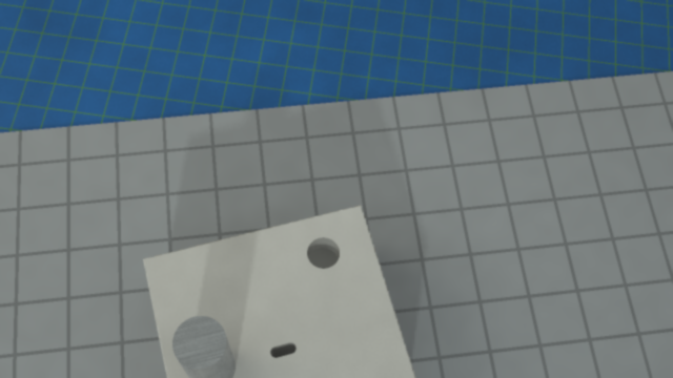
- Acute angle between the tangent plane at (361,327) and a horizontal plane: 0 degrees
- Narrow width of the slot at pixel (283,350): 0.4 centimetres
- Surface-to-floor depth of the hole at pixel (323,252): 1.3 centimetres
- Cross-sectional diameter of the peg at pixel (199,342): 1.8 centimetres
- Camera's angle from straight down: 24 degrees
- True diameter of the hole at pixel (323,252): 1.3 centimetres
